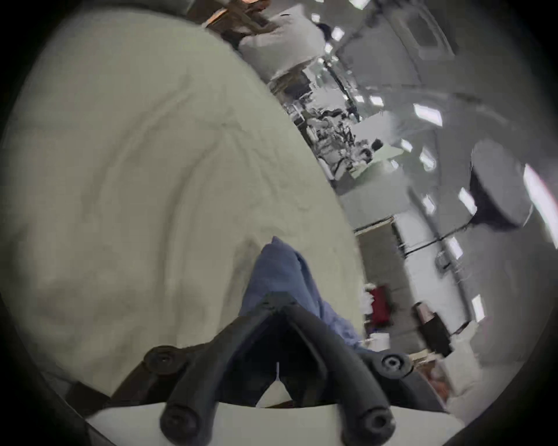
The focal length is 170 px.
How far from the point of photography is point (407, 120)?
3.956 meters

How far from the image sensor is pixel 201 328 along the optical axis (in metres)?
0.111

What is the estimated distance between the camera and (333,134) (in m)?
3.327

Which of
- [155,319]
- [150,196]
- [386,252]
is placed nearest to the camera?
[155,319]

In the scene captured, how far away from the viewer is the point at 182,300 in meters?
0.109

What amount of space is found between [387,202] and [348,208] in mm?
913

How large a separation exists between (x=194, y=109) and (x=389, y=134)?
666.3 cm

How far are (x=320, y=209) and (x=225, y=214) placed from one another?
457 millimetres

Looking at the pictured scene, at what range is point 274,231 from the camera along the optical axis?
0.864 ft

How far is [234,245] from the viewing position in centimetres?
18.2

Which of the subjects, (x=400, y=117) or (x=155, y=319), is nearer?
(x=155, y=319)

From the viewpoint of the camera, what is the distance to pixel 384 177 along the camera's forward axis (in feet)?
9.322

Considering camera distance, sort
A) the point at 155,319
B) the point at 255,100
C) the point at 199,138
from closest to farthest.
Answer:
the point at 155,319
the point at 199,138
the point at 255,100

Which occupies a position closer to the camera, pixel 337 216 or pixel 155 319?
pixel 155 319

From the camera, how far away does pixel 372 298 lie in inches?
35.63

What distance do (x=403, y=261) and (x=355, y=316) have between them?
0.786m

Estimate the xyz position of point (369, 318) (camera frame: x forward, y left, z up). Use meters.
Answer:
(0.741, -0.504, -0.531)

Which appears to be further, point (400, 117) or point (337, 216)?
point (400, 117)

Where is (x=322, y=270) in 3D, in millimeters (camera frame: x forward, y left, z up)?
(395, -108, -117)

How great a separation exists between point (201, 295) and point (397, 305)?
1.233m

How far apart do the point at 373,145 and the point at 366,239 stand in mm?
2269

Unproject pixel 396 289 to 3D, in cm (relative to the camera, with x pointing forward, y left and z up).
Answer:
(93.0, -83.2, -47.2)

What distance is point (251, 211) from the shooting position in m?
0.232
